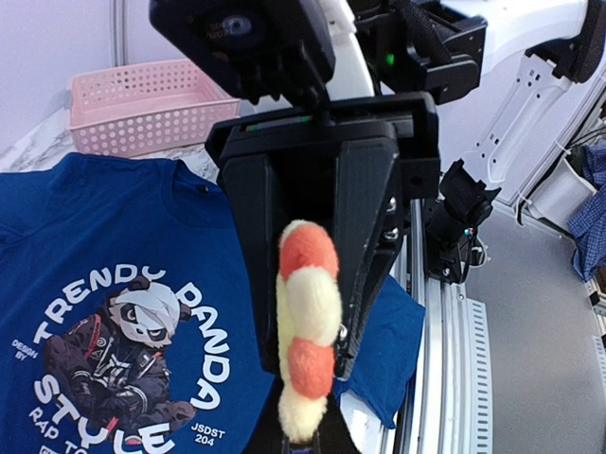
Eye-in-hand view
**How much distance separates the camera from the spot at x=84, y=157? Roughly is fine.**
roughly 16 in

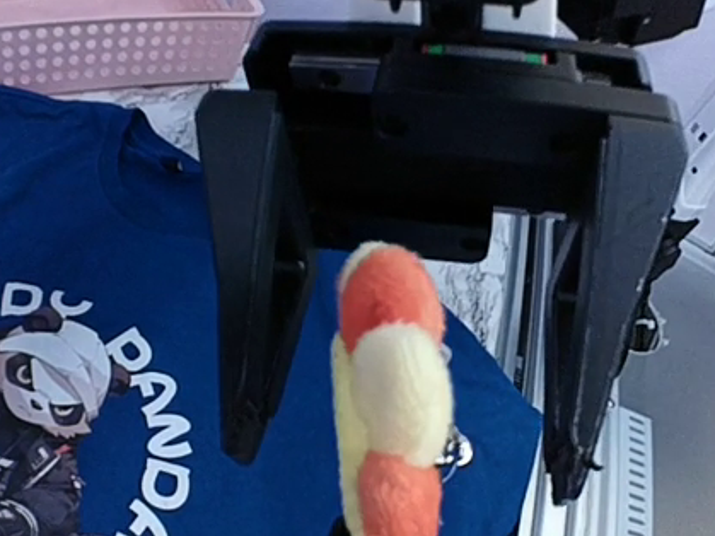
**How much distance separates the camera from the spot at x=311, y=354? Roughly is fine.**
roughly 15 in

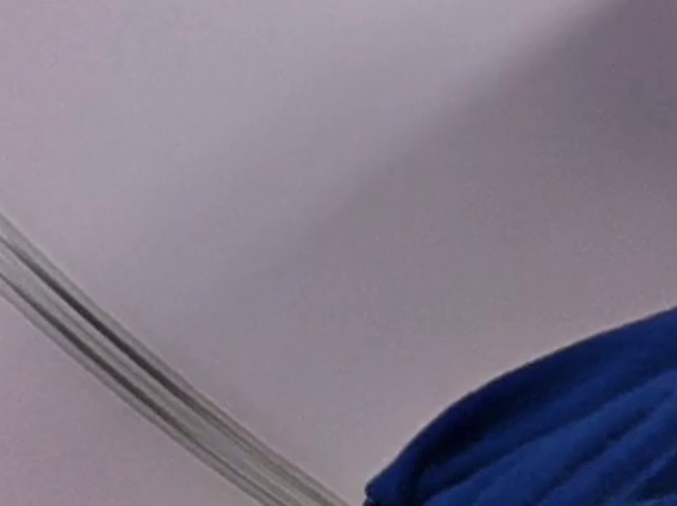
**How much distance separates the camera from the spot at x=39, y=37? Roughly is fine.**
roughly 17 in

